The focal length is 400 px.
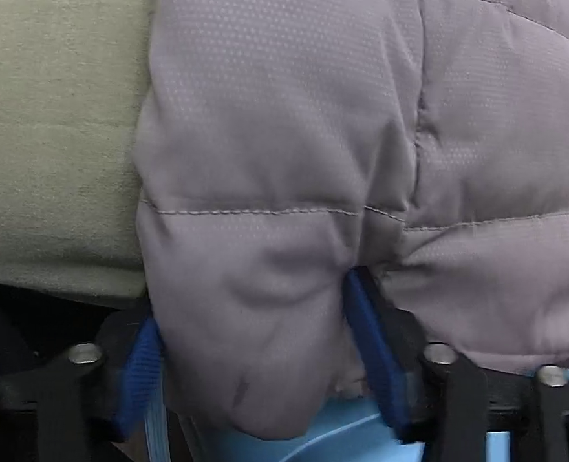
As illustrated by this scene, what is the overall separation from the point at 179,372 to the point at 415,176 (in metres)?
0.090

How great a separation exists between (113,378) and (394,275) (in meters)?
0.087

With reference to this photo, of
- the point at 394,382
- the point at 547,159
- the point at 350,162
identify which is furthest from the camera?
the point at 547,159

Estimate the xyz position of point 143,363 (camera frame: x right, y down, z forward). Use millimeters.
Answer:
(-34, 34, 91)

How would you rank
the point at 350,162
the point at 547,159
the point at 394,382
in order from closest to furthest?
the point at 394,382 → the point at 350,162 → the point at 547,159

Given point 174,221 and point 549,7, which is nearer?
point 174,221

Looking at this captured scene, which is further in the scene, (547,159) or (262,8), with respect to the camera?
(547,159)

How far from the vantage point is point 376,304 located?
0.103 metres

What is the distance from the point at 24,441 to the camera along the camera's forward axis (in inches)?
2.60

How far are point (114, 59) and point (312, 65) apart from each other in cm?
5.1

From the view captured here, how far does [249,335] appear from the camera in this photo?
0.108m

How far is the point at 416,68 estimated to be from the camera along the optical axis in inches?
4.38

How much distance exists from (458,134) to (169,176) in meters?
0.089

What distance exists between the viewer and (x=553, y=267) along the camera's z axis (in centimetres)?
13.4

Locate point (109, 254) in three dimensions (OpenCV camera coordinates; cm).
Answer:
(-4.8, 0.7, 10.4)

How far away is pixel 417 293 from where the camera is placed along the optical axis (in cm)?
12.7

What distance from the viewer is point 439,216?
121mm

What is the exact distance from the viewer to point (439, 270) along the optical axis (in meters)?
0.124

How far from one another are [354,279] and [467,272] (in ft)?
0.145

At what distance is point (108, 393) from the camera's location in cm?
7.3

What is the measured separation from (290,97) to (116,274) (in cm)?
7.0

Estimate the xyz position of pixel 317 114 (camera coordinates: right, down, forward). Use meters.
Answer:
(0.008, -0.029, 0.096)

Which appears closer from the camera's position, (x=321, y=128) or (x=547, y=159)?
(x=321, y=128)
